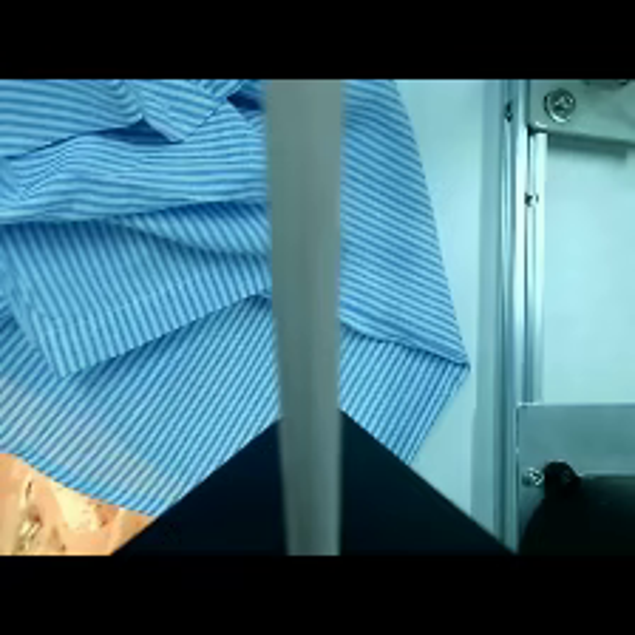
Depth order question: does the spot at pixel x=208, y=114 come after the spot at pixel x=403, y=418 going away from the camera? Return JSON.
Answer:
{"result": false}
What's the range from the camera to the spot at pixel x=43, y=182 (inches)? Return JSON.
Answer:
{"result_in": 11.2}
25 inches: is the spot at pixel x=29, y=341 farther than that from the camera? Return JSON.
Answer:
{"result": false}
